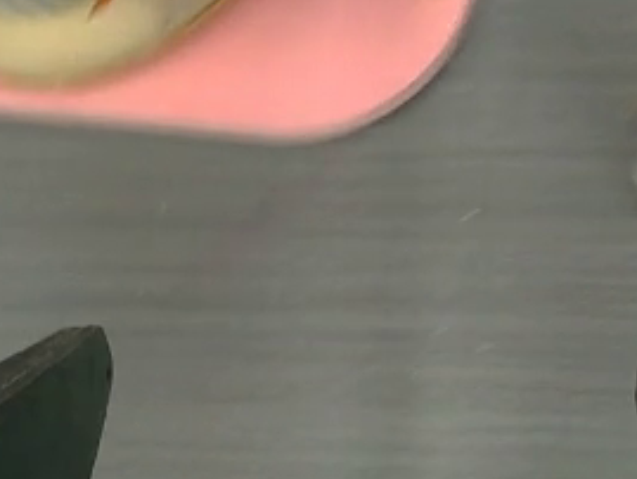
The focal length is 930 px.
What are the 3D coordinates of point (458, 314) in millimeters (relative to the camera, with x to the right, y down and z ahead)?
(66, 35, 431)

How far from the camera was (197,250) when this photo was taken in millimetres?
464

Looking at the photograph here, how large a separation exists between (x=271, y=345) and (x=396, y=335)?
0.198 ft

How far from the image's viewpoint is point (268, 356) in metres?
0.444

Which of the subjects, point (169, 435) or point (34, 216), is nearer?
point (169, 435)

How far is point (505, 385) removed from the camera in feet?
1.373

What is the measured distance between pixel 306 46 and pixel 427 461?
0.667ft

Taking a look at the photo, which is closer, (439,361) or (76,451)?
(76,451)

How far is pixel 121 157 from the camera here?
0.485 m

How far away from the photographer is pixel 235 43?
1.498 ft

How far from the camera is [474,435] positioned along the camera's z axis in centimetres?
41.6

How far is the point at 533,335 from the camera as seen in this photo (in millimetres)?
421

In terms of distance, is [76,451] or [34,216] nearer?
[76,451]

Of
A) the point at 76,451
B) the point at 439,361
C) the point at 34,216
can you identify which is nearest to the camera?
the point at 76,451

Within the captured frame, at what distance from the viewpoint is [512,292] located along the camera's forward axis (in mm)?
428

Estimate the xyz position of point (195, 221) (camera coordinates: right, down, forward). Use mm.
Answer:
(-61, -9, 468)

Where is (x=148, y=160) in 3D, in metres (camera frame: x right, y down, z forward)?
(-0.086, -0.040, 0.482)

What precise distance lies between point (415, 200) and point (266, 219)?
7.4 cm

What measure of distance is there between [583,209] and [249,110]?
6.52 inches

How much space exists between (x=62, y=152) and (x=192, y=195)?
76mm

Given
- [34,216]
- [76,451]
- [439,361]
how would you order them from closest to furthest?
[76,451], [439,361], [34,216]

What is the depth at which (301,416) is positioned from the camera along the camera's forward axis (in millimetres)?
434

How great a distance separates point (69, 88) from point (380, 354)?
20.2 centimetres
